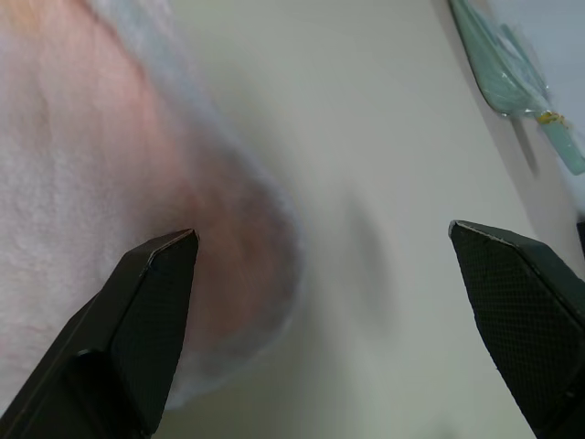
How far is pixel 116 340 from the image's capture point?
5.8 centimetres

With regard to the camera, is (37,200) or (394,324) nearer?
(37,200)

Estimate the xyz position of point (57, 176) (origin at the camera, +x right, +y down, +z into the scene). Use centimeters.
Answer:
(-5.6, -1.0, 8.6)

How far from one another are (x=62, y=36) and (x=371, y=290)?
14.1 cm

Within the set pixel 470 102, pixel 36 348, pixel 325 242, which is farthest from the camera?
pixel 470 102

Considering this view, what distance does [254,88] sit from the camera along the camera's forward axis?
14.0cm

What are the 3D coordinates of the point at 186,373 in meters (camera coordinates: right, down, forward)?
(-0.025, 0.038, 0.088)

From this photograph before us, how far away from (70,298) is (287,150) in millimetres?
91

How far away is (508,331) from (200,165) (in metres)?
0.091

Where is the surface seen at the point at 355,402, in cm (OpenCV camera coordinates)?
(2.5, 6.8, 13.1)

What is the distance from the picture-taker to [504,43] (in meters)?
0.395

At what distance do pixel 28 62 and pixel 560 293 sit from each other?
0.417ft

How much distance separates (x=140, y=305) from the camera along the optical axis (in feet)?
0.211

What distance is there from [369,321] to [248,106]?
9.9 centimetres

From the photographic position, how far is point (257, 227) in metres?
0.115

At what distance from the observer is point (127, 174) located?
99 mm

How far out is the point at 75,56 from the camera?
98 mm

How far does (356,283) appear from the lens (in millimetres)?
152

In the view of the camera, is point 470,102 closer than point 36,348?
No

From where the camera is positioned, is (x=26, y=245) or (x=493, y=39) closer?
(x=26, y=245)

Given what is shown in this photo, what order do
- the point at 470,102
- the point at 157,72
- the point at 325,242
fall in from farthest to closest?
the point at 470,102 → the point at 325,242 → the point at 157,72

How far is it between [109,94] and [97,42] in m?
0.016

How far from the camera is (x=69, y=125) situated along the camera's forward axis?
0.092 meters
